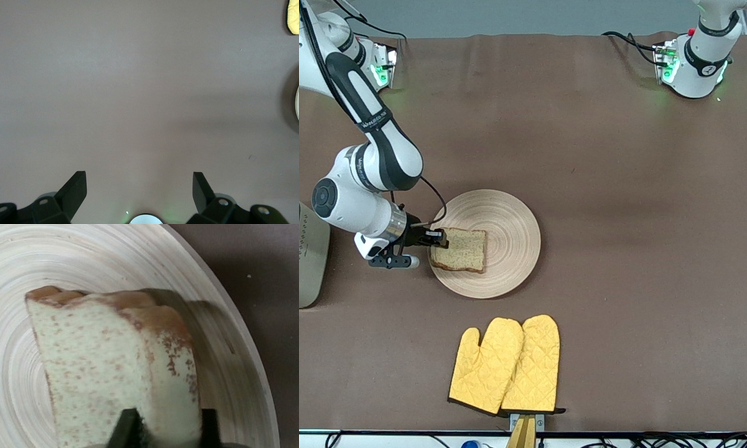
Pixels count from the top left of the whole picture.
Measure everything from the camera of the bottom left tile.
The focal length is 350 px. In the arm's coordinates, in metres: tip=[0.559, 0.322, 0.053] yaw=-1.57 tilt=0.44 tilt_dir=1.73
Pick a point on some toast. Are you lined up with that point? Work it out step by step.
Toast: at (117, 364)
Spot straight below the gripper: (167, 428)
Error right in the picture ≈ -0.019 m
Error up in the picture ≈ 0.032 m
Picture right, in the arm's axes = (cos(yaw), sin(yaw)) = (cos(-1.57), sin(-1.57)) = (0.001, -1.000)
Picture up, in the arm's axes = (-sin(yaw), cos(yaw)) = (1.000, 0.001)
Move = error right * picture right + error up * picture up = -0.019 * (0.001, -1.000) + 0.032 * (1.000, 0.001) = (0.032, 0.019) m
Goal = tip + move = (0.559, 0.322) + (0.032, 0.019) = (0.591, 0.341) m
Distance to move = sqrt(0.032^2 + 0.019^2) = 0.037 m
Lined up (within 0.02 m)? 0.037 >= 0.02, so no
